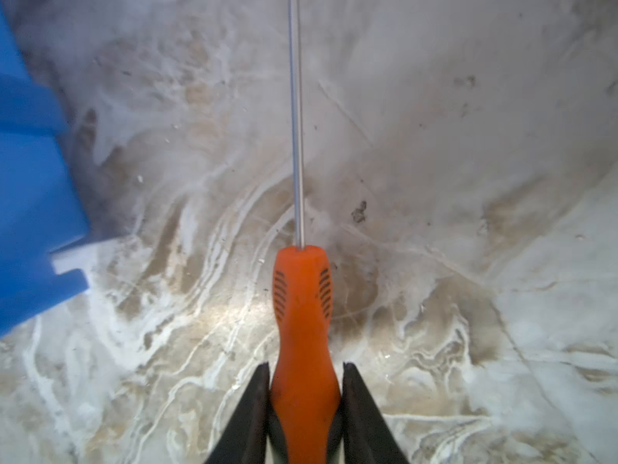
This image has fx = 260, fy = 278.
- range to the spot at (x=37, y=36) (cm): 10.2
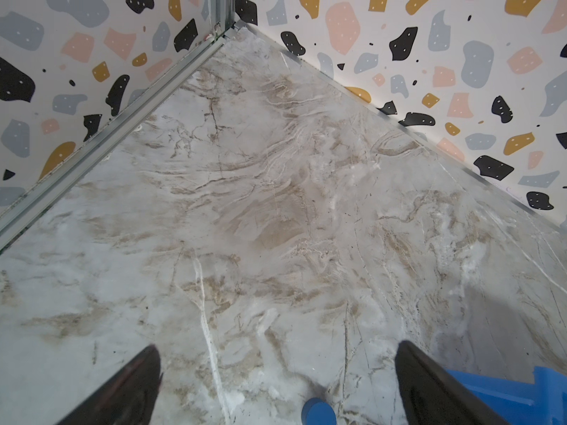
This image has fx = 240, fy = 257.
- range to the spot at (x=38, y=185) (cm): 28.7
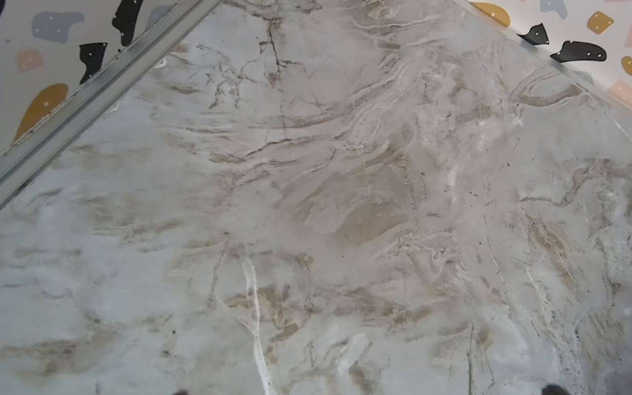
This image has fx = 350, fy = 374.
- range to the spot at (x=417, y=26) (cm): 35.6
